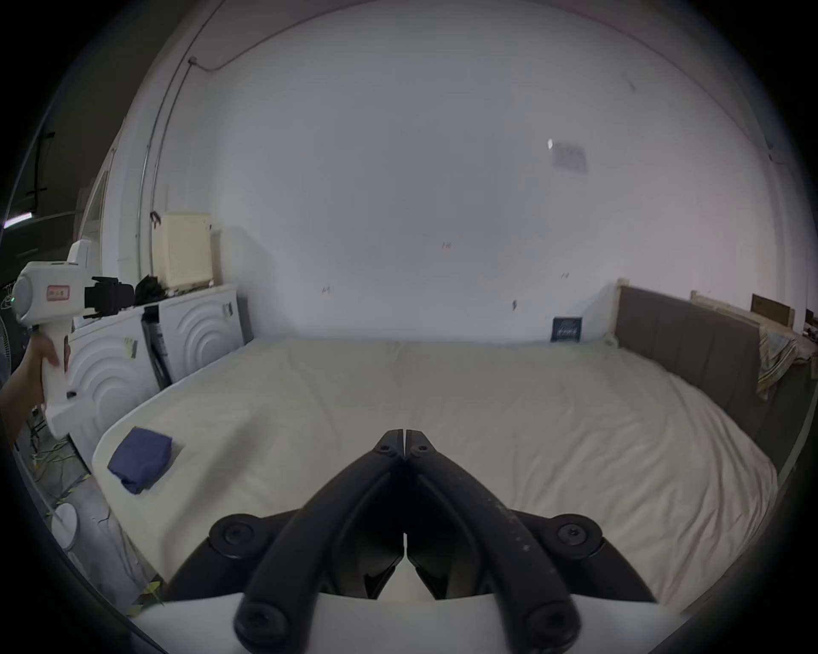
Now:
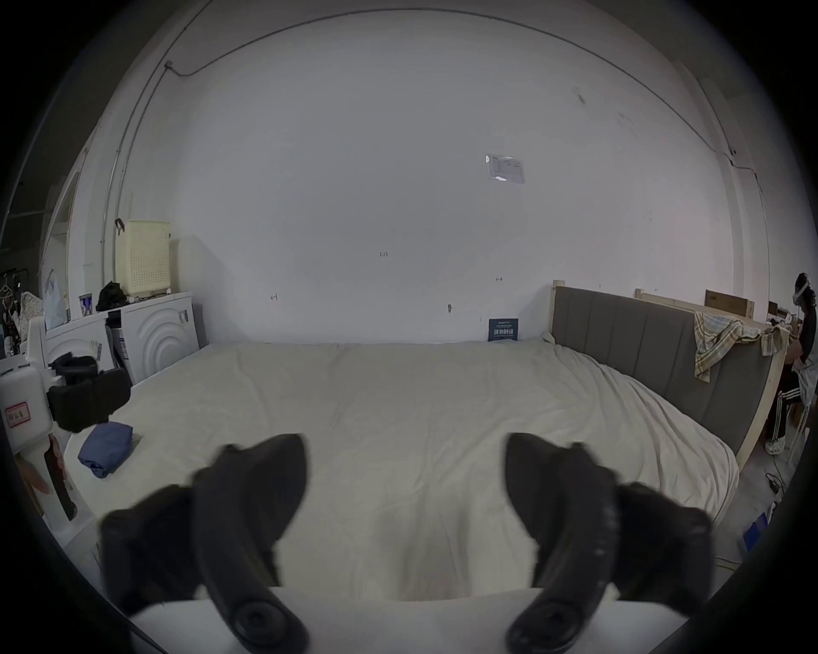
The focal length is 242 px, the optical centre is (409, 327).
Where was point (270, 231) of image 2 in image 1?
[320, 221]
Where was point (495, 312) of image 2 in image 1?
[560, 310]
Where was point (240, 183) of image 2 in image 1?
[285, 171]
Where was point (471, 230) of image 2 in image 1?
[537, 222]
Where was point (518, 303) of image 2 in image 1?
[582, 302]
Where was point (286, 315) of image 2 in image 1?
[340, 308]
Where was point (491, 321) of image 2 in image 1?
[555, 319]
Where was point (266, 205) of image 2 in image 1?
[315, 193]
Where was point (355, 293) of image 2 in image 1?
[415, 287]
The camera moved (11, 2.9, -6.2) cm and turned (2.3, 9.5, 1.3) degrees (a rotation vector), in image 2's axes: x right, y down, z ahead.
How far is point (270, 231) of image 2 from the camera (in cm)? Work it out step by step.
Match in image 1: (320, 221)
Lens distortion: too large to triangulate
Depth ~ 114.3 cm
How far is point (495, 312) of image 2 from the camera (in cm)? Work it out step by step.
Match in image 1: (560, 310)
Lens distortion: too large to triangulate
Depth ~ 125.3 cm
